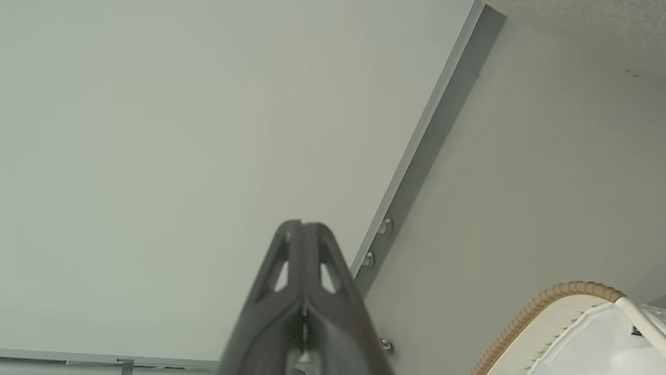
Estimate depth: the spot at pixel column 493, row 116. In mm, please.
approximately 789 millimeters
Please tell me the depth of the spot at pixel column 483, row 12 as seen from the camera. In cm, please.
approximately 77.4 centimeters
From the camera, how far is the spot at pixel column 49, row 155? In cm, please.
approximately 68.2 centimeters
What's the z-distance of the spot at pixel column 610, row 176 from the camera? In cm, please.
approximately 56.7 centimeters
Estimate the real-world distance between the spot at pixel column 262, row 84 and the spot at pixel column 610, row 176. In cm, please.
approximately 49.5 centimeters
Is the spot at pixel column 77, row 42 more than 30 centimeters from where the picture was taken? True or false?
true
